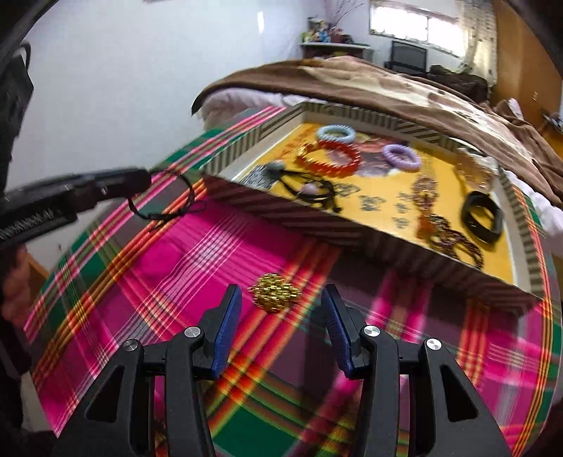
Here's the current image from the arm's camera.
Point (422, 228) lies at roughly 156mm from the camera.
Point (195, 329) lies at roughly 77mm from the camera.
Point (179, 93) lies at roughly 1046mm from the camera.
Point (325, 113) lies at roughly 295mm from the camera.
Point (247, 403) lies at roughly 93mm from the camera.
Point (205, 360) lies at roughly 67mm from the camera.
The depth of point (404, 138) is 255mm.
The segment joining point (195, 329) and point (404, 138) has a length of 333mm.
